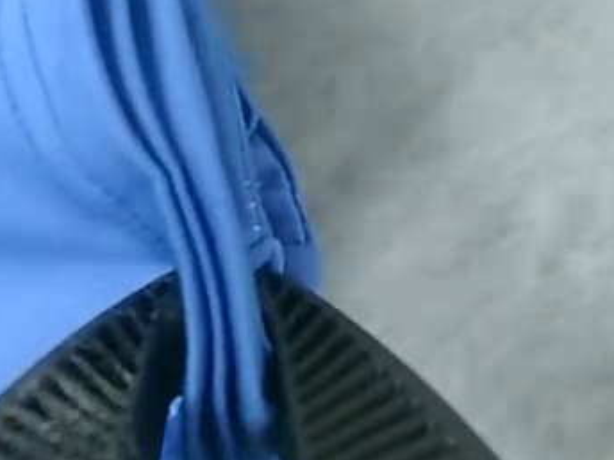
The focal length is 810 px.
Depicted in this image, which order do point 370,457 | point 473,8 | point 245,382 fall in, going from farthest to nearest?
point 473,8 → point 245,382 → point 370,457

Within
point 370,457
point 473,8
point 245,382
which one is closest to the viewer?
point 370,457

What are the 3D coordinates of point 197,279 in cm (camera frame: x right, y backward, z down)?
(-1.7, -12.5, 0.8)

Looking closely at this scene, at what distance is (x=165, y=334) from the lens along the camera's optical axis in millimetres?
116

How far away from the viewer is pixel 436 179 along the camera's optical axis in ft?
0.599

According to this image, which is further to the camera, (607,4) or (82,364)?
(607,4)

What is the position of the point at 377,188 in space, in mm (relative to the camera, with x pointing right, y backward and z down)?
(16, -183, -9)

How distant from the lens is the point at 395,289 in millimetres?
189

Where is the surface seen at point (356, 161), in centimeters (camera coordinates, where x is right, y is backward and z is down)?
(1.1, -18.1, -1.5)

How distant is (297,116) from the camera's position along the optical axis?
0.585ft

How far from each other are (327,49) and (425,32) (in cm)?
2.1

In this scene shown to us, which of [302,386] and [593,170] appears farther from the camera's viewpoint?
[593,170]

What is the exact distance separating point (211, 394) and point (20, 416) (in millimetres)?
34

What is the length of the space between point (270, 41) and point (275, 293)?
0.226 ft

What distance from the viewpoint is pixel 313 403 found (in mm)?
103

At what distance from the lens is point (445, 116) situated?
7.06 inches

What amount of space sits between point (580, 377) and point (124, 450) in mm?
133

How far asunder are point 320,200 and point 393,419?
0.292ft

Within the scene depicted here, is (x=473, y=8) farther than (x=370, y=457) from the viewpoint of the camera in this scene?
Yes

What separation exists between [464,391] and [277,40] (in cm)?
9.3

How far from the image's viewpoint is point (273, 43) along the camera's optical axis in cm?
17.4

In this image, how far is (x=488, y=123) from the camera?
18.0 centimetres

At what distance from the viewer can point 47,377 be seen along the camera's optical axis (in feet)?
0.338
